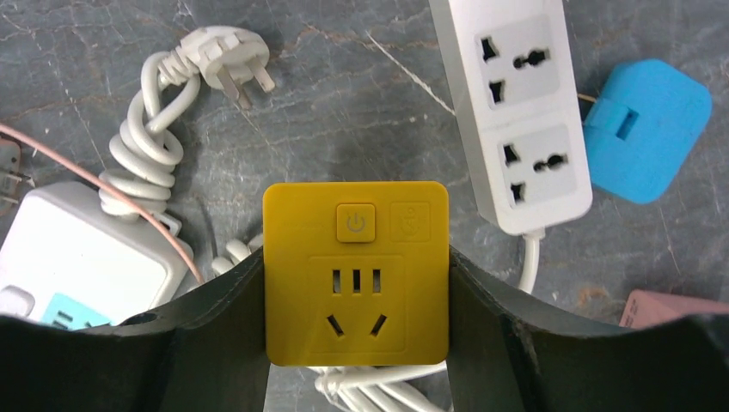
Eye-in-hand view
Give the yellow cube socket's location relative to the fingertip point as (x, y, z) in centimetres; axes follow the camera with x right, y down, z forward. [0.0, 0.4, -3.2]
Give me the signed offset of the blue adapter from the camera along each of the axes x right, y down, z forward, in centimetres. [14.4, -3.9, 18.5]
